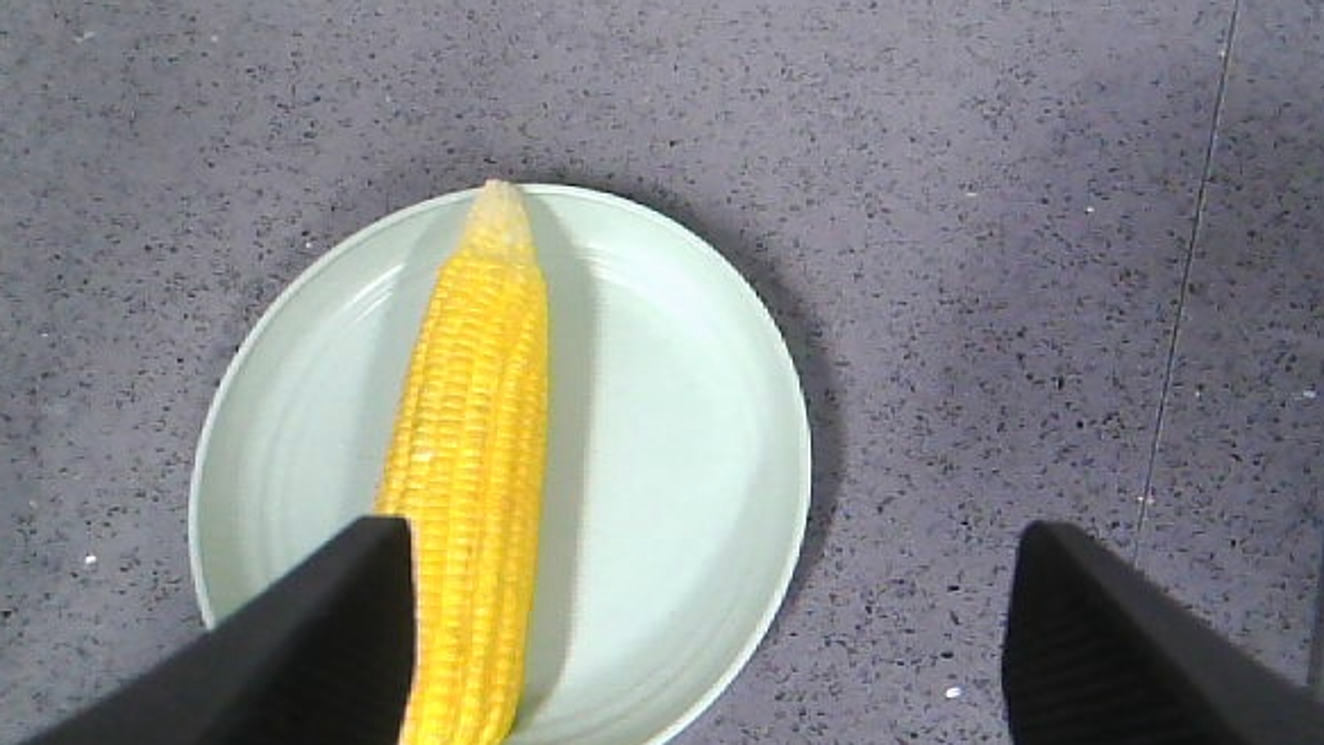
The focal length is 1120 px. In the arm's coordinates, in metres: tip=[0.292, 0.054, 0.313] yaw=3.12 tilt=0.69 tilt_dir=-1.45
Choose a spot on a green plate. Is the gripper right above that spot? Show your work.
Green plate: at (677, 503)
Going straight down, the gripper lands at: (786, 655)
Offset right in the picture ≈ -0.034 m
Offset up in the picture ≈ 0.046 m
Picture right, in the arm's axes = (cos(yaw), sin(yaw)) = (cos(3.12), sin(3.12)) = (-1.000, 0.022)
Picture up, in the arm's axes = (-sin(yaw), cos(yaw)) = (-0.022, -1.000)
Move = offset right × picture right + offset up × picture up = -0.034 × (-1.000, 0.022) + 0.046 × (-0.022, -1.000) = (0.033, -0.047) m
Goal = tip + move = (0.292, 0.054) + (0.033, -0.047) = (0.325, 0.007) m
Length of the move = √(0.033² + (-0.047)²) = 0.057 m
Lined up (within 0.02 m)? 0.057 ≥ 0.02, so no
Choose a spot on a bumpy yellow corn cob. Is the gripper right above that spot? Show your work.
Bumpy yellow corn cob: at (464, 457)
Going straight down, the gripper lands at: (786, 655)
Offset right in the picture ≈ -0.091 m
Offset up in the picture ≈ 0.053 m
Picture right, in the arm's axes = (cos(yaw), sin(yaw)) = (cos(3.12), sin(3.12)) = (-1.000, 0.022)
Picture up, in the arm's axes = (-sin(yaw), cos(yaw)) = (-0.022, -1.000)
Move = offset right × picture right + offset up × picture up = -0.091 × (-1.000, 0.022) + 0.053 × (-0.022, -1.000) = (0.090, -0.055) m
Goal = tip + move = (0.292, 0.054) + (0.090, -0.055) = (0.382, -0.001) m
Length of the move = √(0.090² + (-0.055)²) = 0.105 m
Lined up (within 0.02 m)? 0.105 ≥ 0.02, so no
